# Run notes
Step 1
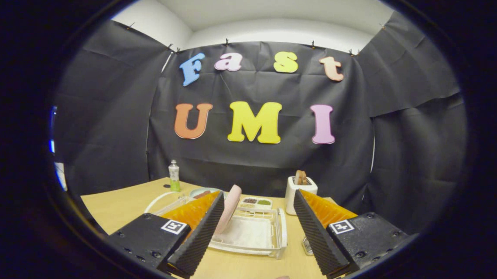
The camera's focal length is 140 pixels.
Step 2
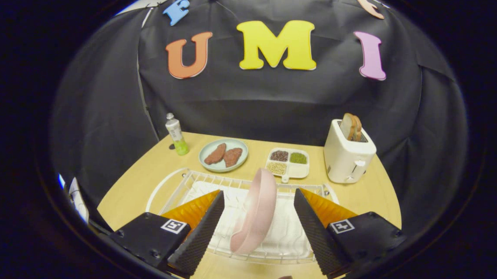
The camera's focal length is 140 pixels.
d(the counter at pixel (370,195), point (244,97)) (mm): 695
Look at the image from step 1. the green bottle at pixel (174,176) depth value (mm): 657
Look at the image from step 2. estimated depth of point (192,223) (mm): 77
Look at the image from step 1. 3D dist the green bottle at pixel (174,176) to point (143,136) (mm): 589
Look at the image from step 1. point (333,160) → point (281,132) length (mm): 416
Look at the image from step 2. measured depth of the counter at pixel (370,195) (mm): 292
